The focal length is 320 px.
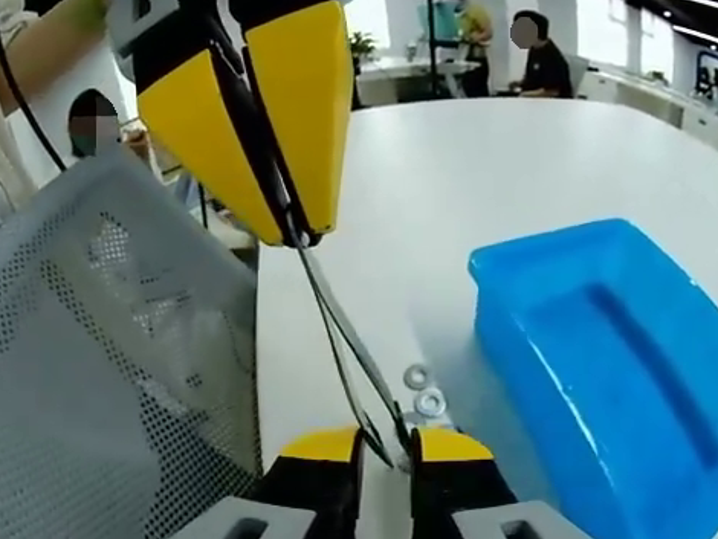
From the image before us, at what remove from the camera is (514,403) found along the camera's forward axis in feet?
0.443

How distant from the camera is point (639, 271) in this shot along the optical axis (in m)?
0.140

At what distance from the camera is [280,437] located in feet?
0.468

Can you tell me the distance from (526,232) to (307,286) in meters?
0.181

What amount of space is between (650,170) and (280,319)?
21.13 inches

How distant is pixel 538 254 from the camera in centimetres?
15.3

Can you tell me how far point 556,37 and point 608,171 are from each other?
3875mm

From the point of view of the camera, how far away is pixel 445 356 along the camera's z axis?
0.167 metres

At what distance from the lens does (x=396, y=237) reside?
0.856ft

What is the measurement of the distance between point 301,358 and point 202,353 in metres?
0.065

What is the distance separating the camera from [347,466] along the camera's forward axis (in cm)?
7.2

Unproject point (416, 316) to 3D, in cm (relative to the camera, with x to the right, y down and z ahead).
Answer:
(3.5, 2.9, 19.3)

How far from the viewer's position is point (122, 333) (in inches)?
5.51

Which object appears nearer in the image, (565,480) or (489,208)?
(565,480)

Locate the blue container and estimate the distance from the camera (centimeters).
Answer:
[625,385], 12.1 centimeters

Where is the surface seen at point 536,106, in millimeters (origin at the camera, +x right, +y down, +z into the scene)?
(422, -400, 620)

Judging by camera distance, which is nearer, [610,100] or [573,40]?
[610,100]

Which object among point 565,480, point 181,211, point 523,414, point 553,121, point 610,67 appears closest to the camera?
point 565,480
